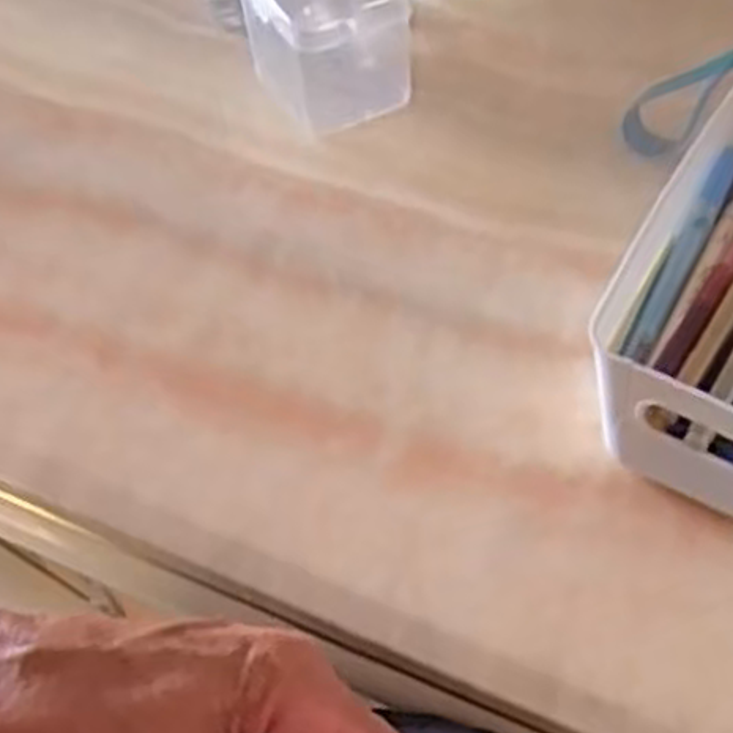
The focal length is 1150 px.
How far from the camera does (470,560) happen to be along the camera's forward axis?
0.455 meters

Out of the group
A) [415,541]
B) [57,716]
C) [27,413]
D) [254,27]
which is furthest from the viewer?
[254,27]

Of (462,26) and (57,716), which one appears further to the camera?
(462,26)

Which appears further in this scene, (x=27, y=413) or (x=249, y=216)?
(x=249, y=216)

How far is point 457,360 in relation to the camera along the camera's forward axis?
20.27 inches

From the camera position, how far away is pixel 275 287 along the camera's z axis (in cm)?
55.3

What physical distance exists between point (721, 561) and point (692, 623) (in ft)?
0.101

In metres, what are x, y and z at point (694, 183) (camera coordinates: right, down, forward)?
(0.136, -0.076, 0.476)

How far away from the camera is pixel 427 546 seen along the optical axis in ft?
1.510

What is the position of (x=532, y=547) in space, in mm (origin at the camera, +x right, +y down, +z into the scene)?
(67, 73, 457)

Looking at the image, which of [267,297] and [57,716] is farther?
[267,297]

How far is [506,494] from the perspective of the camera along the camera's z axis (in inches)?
18.65

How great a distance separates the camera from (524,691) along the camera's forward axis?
1.390 feet

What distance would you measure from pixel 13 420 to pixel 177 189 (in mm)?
143

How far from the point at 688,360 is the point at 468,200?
6.90 inches

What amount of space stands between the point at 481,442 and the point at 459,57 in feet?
0.827

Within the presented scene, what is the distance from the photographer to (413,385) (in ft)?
1.669

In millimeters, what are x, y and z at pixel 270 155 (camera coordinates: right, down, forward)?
(-45, -103, 602)

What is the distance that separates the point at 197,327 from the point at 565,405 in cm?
17.1

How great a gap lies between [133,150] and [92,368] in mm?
132

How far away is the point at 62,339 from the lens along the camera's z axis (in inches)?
21.44

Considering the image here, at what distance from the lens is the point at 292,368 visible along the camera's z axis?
20.72 inches

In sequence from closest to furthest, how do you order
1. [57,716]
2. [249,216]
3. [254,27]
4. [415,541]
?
[57,716] → [415,541] → [249,216] → [254,27]
